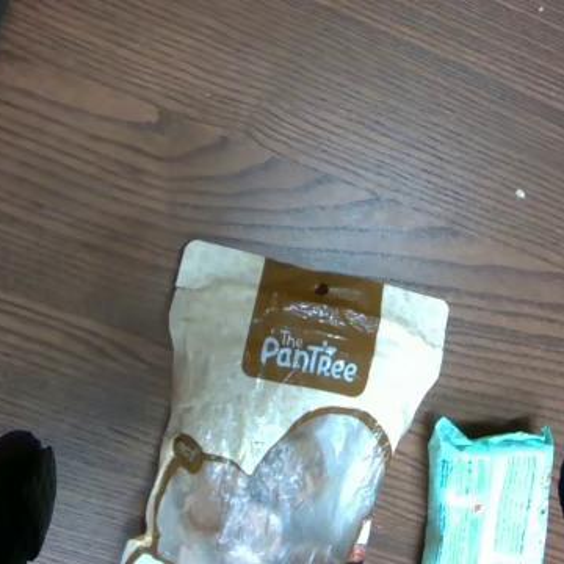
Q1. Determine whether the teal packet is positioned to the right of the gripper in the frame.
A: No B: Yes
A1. B: Yes

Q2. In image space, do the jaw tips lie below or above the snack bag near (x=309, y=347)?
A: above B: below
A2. B: below

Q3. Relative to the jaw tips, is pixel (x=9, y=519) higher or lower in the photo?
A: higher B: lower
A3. B: lower

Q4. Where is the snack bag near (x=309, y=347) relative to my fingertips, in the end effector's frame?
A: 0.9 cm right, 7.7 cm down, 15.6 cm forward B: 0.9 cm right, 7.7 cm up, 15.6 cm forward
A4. A: 0.9 cm right, 7.7 cm down, 15.6 cm forward

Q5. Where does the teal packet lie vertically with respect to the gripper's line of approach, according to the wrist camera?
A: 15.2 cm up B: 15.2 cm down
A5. B: 15.2 cm down

